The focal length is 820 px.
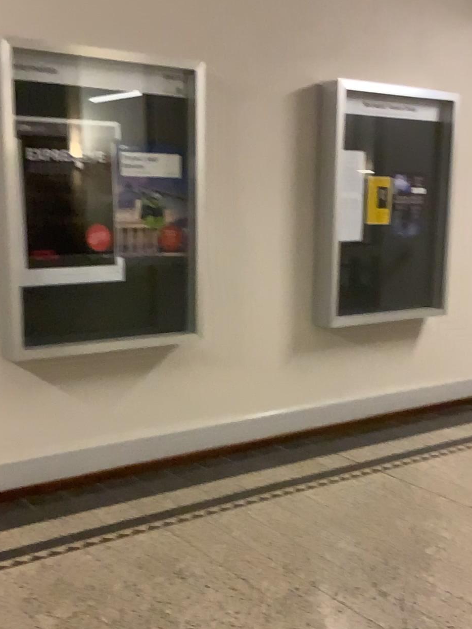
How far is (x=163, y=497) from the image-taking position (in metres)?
4.11

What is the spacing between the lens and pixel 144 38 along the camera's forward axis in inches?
168

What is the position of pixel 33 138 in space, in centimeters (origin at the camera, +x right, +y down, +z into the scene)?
(-96, -84, 391)

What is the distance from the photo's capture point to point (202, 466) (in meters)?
4.56

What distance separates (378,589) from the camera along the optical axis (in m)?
3.16

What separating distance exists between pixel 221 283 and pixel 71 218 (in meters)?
1.02

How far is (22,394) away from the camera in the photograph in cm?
412

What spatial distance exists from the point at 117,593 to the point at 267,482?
138 cm

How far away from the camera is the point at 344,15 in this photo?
197 inches

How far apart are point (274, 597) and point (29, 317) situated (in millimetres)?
1824

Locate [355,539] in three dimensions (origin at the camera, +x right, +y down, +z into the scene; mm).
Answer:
(535, 1011, 3626)

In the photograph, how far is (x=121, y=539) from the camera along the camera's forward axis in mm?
3607

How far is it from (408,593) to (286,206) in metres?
2.56

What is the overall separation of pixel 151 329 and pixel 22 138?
46.9 inches

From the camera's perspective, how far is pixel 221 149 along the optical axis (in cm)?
465

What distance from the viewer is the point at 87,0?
13.3 feet

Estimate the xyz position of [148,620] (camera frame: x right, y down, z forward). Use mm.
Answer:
(-315, 1102, 2913)
